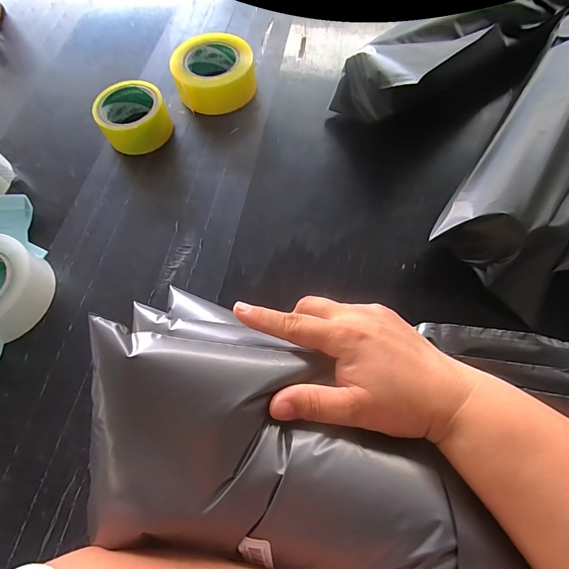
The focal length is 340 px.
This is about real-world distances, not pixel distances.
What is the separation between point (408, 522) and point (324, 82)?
1.842 feet

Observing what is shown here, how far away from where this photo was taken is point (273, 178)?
470mm

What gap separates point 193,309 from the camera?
338 mm

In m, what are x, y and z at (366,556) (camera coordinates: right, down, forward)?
(0.046, 0.152, 0.190)

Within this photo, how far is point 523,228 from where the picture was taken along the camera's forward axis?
1.092 ft

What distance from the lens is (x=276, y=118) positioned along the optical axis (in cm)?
50.9

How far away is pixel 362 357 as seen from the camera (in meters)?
0.222

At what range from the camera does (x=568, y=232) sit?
1.183 ft

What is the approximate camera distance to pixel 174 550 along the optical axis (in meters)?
0.199

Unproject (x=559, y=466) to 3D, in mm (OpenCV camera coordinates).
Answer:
(151, 100, 186)

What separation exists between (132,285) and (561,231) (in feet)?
1.586

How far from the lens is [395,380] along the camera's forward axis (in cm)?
21.3

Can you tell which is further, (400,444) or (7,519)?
(7,519)

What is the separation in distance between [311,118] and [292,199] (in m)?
0.148

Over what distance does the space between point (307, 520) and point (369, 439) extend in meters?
0.061

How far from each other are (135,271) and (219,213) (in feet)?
0.425

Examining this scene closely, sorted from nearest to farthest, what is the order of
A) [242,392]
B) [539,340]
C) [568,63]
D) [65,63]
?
[242,392] < [539,340] < [568,63] < [65,63]

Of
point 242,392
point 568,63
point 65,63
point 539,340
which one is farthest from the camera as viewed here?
point 65,63

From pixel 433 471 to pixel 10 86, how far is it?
761 millimetres

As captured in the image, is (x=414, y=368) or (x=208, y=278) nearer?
(x=414, y=368)

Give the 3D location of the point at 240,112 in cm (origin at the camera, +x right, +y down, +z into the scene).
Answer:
(-6.7, -26.2, 51.5)

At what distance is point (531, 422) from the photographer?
0.201m

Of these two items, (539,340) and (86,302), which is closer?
(539,340)
